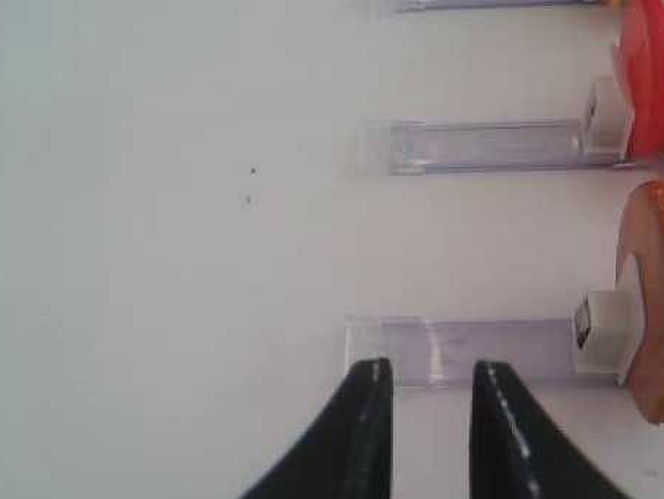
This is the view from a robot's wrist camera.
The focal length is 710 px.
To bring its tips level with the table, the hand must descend 20.0 cm.
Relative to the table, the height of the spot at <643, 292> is 6.5 cm.
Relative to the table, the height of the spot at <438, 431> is 0.0 cm.
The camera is 31.7 cm above the table.
